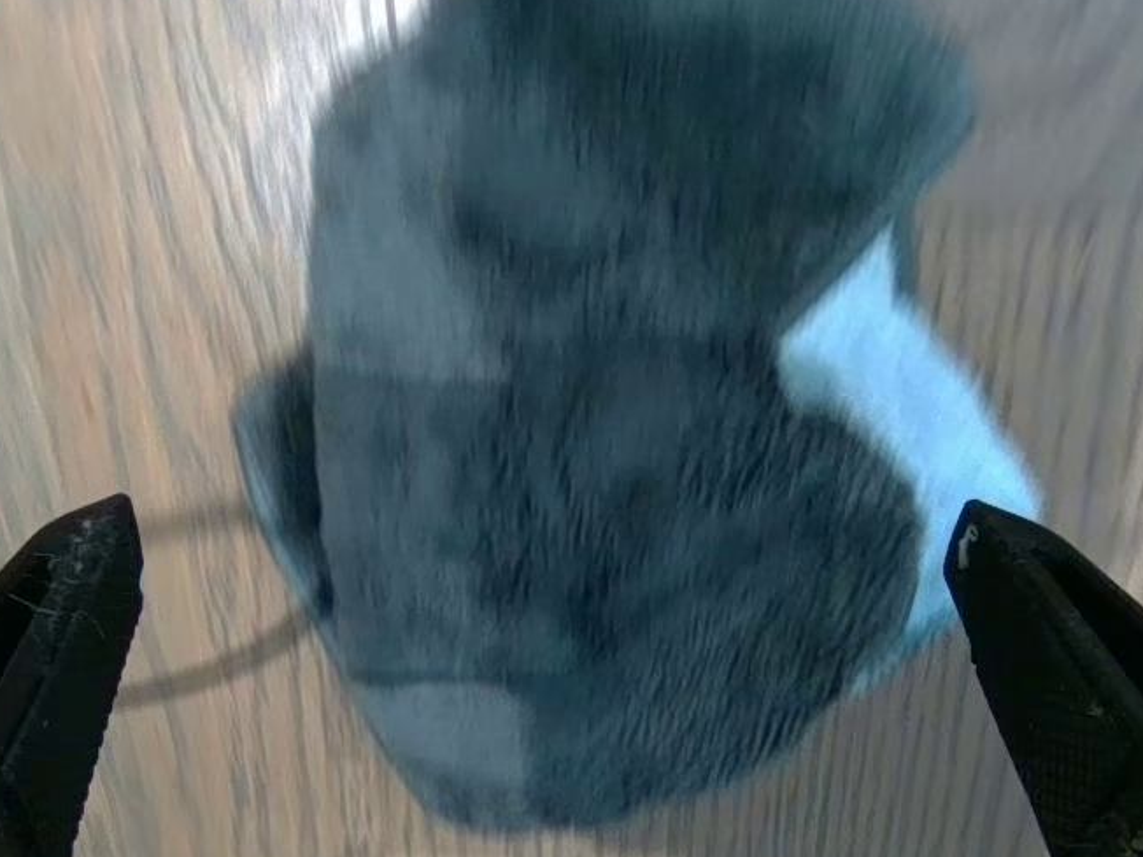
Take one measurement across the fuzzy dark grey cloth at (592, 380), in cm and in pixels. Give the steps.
Physical size ≈ 12.2 cm
Endpoints: (237, 434), (925, 330)
Apparent size = √((925 - 237)² + (434 - 330)²) = 696 px
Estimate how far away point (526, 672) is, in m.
0.205
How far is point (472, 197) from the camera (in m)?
0.160
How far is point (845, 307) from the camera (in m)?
0.185
